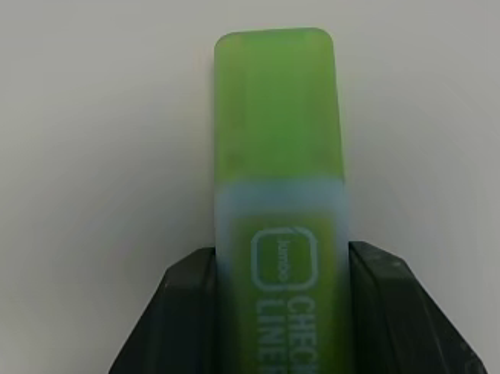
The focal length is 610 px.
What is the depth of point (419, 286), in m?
0.098
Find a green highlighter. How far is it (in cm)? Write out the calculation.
Location: (280, 196)
Edges: (219, 270), (348, 266)
Span in the image = sqrt((348 - 219)^2 + (270 - 266)^2) = 129 px
Real span: about 2.3 cm
Distance from the camera = focal length * real span / span in the image = 610 * 2.3 / 129 = 10.9 cm
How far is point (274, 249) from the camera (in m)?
0.107
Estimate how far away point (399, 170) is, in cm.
12.4
